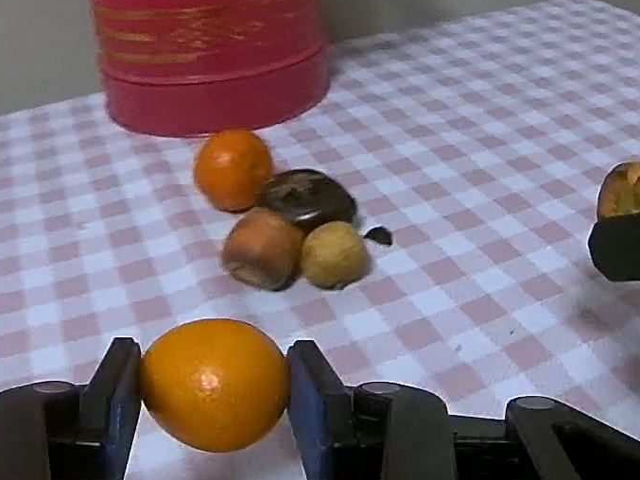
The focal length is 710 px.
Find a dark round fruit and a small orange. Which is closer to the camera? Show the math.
Dark round fruit: at (307, 197), depth ≈ 30.1 cm
Small orange: at (213, 376), depth ≈ 13.9 cm
Compare the depths: 13.9 < 30.1
Closer: small orange
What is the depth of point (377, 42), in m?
0.548
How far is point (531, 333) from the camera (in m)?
0.243
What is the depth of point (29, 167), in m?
0.418
